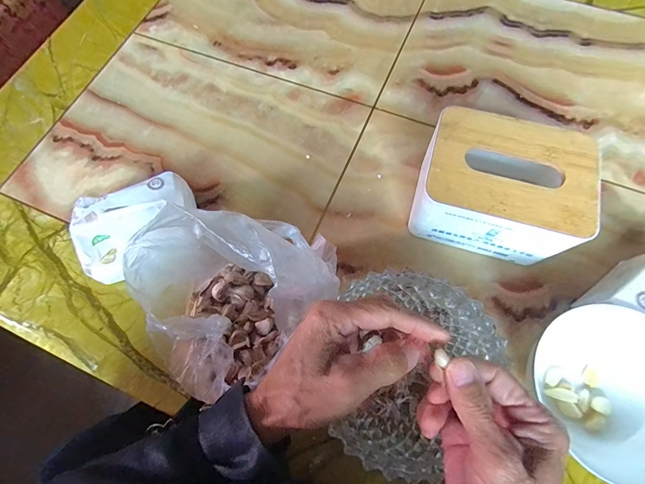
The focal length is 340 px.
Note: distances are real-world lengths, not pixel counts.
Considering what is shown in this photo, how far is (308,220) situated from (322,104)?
7.16 inches

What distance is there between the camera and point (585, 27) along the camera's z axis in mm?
532

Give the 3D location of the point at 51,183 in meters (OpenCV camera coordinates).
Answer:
(-0.360, -0.078, 0.446)

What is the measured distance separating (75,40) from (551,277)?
29.89 inches

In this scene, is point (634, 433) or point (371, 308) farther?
point (634, 433)

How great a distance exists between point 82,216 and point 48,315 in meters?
0.127

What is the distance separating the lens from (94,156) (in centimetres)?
45.9

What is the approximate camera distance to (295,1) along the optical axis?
0.565 m

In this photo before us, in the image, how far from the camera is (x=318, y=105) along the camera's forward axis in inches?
19.11

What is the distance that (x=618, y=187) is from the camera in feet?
1.427

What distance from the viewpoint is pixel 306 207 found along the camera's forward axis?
0.426m

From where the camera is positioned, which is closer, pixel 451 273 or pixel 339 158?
pixel 451 273

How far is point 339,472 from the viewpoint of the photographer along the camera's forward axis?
0.333m

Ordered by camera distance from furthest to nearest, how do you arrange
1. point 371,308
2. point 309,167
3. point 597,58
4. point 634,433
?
point 597,58
point 309,167
point 634,433
point 371,308

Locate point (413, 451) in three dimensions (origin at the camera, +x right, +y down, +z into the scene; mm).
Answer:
(84, 193, 323)

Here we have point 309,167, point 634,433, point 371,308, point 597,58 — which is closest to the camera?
point 371,308

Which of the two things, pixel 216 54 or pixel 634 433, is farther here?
pixel 216 54

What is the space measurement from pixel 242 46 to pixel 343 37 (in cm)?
16.0

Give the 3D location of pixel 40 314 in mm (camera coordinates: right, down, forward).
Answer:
(-322, 83, 385)

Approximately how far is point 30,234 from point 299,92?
15.67 inches

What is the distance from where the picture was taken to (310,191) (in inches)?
17.12

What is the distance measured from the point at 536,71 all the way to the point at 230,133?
451mm

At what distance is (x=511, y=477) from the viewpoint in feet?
0.664
